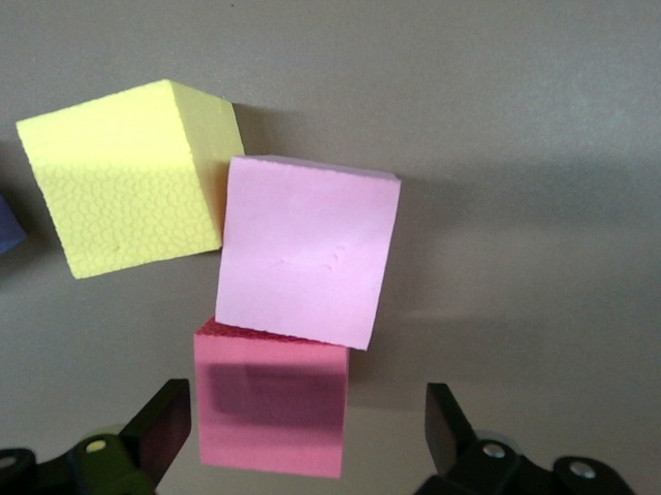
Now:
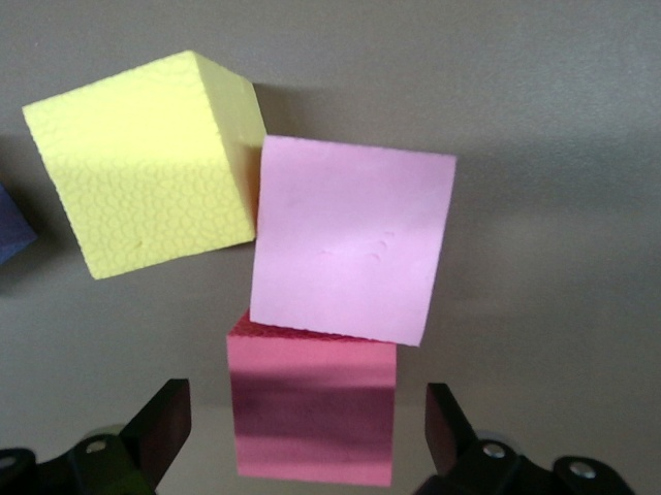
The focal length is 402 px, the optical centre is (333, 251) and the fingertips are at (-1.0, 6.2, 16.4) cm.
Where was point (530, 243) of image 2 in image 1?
[483, 259]
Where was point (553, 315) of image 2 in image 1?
[504, 326]
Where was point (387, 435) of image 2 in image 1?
[337, 432]
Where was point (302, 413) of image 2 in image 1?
[260, 408]
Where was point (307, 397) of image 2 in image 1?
[266, 394]
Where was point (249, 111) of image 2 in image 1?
[225, 130]
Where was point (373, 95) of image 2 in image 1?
[342, 118]
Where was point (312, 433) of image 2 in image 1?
[270, 427]
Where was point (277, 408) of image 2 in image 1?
[238, 403]
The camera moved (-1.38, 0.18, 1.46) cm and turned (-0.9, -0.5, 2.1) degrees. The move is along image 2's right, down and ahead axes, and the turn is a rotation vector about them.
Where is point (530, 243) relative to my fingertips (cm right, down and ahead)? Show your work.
Match in image 1: (483, 259)
Lens distortion: small
Without the rotation = (483, 259) rotated by (0.9, 0.5, -2.1) degrees = (487, 247)
Disparity in x = 487 - 530 = -43 px
Pixels from centre = 487 - 333 = 154 px
Depth = (focal length * move right - pixels from centre * move ahead) / disparity = (402 * (-1.38) - 154 * 1.46) / (-43) = (-554.76 - 224.84) / (-43) = -779.6 / (-43) = 18.1 cm
Right of the camera = (x - centre x) * depth / focal length = (530 - 333) * 18.1 / 402 = 8.9 cm
Down from the camera = (y - centre y) * depth / focal length = (243 - 251) * 18.1 / 402 = -0.4 cm
Offset = (right, down, depth) - fingertips = (8.9, -0.4, 18.1) - (-1.0, 6.2, 16.4) = (9.9, -6.6, 1.7) cm
Between the fingers? no
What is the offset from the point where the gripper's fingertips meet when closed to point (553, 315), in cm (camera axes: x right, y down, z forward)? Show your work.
Match in image 1: (504, 326)
Lens distortion: small
Without the rotation = (504, 326) rotated by (0.9, 0.5, -2.1) degrees = (510, 313)
Disparity in x = 510 - 553 = -43 px
Pixels from centre = 510 - 333 = 177 px
Depth = (focal length * move right - pixels from centre * move ahead) / disparity = (402 * (-1.38) - 177 * 1.46) / (-43) = (-554.76 - 258.42) / (-43) = -813.18 / (-43) = 18.9 cm
Right of the camera = (x - centre x) * depth / focal length = (553 - 333) * 18.9 / 402 = 10.3 cm
Down from the camera = (y - centre y) * depth / focal length = (315 - 251) * 18.9 / 402 = 3.0 cm
Offset = (right, down, depth) - fingertips = (10.3, 3.0, 18.9) - (-1.0, 6.2, 16.4) = (11.3, -3.2, 2.5) cm
Between the fingers? no
